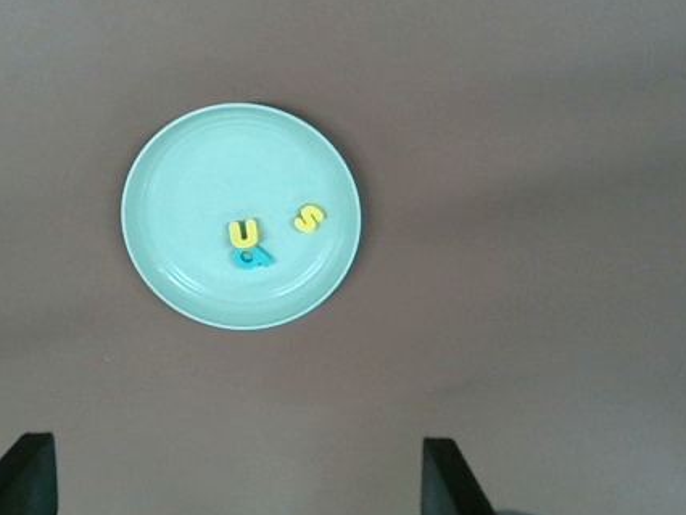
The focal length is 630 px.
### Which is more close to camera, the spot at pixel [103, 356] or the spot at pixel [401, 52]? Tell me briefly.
the spot at pixel [401, 52]

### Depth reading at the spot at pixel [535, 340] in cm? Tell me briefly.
59.8 cm from the camera.

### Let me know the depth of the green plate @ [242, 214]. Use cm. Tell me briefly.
Roughly 52.7 cm.

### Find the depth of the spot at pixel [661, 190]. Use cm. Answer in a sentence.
It's roughly 54.9 cm from the lens.

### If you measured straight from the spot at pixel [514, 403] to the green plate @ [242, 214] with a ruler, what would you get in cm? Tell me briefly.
Roughly 32.0 cm in a straight line.

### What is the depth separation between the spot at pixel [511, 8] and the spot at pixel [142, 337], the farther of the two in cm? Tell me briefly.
Close to 8.6 cm.

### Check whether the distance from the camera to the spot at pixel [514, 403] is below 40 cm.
No.

